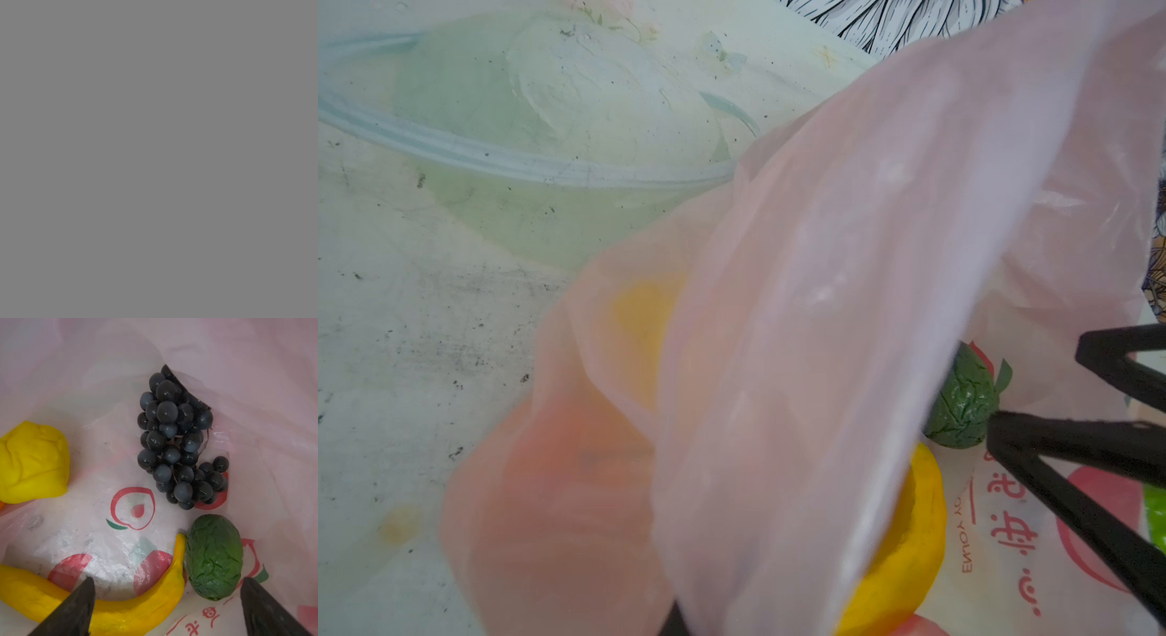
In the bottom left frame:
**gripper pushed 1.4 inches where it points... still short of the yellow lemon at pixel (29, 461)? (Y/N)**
Y

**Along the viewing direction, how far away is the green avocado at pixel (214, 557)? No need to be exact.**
Seen from the camera, the green avocado at pixel (214, 557) lies at a depth of 6 inches.

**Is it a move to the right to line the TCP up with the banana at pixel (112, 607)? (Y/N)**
N

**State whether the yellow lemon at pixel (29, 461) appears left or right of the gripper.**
To reach the yellow lemon at pixel (29, 461), the hand has to go left.

